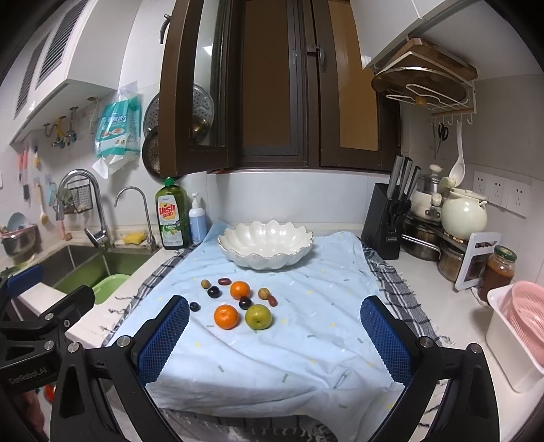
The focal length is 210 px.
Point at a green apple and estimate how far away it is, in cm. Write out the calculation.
Location: (257, 315)
Edge pixels: (244, 317), (272, 317)
Size in pixels = 272 - 244 = 28 px
Real size ≈ 4.8 cm
Depth = focal length * real size / size in pixels = 210 * 4.8 / 28 = 36.0 cm
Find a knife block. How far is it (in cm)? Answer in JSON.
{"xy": [378, 235], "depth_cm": 59.8}
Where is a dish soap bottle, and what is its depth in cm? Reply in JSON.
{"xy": [172, 217], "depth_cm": 64.5}
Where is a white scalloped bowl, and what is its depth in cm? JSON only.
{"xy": [272, 246], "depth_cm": 69.7}
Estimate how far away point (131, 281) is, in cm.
48.0
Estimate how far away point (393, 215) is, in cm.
53.8
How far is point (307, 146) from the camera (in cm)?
74.2
